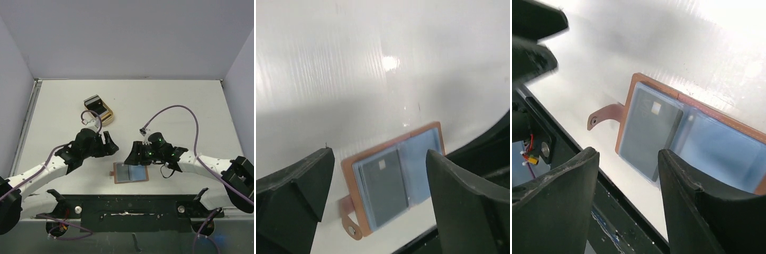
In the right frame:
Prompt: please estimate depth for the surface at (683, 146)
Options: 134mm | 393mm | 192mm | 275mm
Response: 192mm

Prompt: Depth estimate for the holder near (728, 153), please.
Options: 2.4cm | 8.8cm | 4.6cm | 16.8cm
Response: 16.8cm

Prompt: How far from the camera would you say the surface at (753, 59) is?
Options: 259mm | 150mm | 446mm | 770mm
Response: 150mm

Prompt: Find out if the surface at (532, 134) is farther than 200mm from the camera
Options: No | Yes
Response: Yes

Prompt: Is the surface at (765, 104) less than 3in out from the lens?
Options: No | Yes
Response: No

